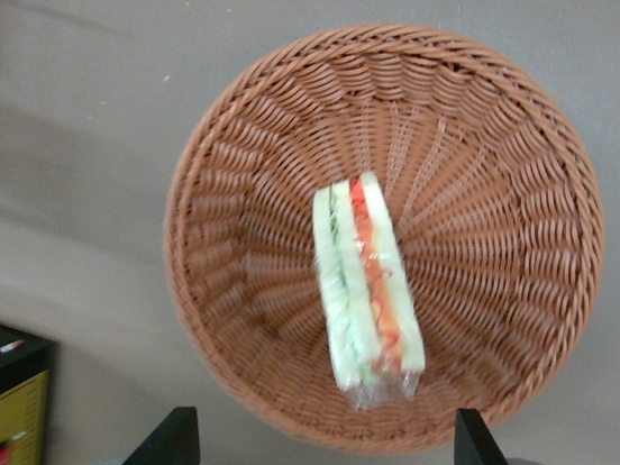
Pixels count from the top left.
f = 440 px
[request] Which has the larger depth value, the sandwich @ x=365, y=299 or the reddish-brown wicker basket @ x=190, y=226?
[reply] The reddish-brown wicker basket.
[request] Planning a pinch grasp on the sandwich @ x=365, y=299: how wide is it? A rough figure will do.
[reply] 0.05 metres.
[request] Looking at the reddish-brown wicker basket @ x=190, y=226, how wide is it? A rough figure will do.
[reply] 0.29 metres.
